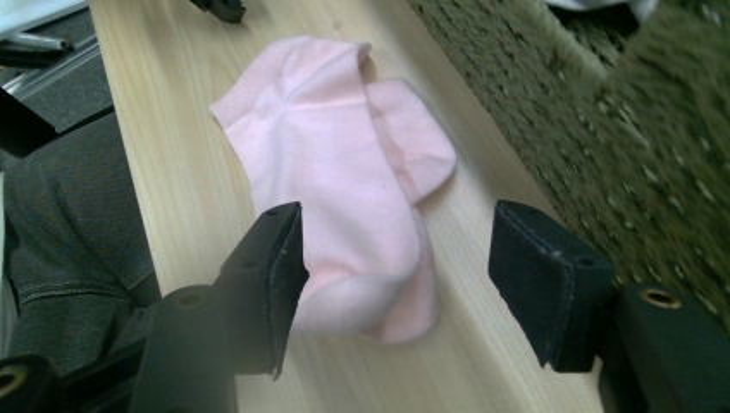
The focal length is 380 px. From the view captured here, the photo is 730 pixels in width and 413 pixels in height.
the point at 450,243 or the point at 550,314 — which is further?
the point at 450,243

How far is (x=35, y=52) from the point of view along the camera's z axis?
122.9 cm

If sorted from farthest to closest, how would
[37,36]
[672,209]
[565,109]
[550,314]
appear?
[37,36] > [565,109] > [672,209] > [550,314]

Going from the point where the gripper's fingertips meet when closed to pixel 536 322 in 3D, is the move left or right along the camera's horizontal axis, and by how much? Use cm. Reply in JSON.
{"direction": "right", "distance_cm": 2.7}

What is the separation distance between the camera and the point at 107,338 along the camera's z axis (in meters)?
0.29

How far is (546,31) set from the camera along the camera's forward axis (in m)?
0.12

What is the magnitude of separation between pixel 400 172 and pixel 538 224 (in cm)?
10.9

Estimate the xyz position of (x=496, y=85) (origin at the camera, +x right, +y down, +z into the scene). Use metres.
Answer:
(0.059, -0.054, 0.166)

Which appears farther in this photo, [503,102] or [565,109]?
[503,102]

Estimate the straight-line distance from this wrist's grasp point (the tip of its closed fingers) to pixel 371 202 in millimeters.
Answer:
66

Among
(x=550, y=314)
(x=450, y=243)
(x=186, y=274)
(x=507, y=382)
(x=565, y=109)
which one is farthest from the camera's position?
(x=186, y=274)

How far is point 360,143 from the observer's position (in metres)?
0.20

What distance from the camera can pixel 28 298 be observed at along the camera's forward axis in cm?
27.6

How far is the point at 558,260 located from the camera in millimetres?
70

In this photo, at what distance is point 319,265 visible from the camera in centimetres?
17.3

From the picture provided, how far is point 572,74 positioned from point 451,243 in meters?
0.09

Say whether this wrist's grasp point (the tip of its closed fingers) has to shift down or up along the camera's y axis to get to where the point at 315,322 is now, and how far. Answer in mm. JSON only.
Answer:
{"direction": "down", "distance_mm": 43}

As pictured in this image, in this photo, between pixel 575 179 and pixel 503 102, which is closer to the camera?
pixel 575 179

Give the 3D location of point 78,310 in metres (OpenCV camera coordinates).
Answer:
(-0.222, 0.081, 0.288)

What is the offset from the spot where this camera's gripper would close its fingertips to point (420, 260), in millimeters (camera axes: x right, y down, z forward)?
(16, 18, 56)

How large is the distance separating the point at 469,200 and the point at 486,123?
4.2 cm

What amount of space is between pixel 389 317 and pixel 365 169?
7.2cm

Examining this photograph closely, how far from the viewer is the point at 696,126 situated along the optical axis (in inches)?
3.35

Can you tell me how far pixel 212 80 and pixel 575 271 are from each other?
0.753 feet

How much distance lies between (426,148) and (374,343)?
0.10 meters

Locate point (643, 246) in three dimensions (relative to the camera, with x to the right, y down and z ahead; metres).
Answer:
(0.092, 0.014, 0.122)

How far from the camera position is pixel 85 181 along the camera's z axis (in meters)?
0.32
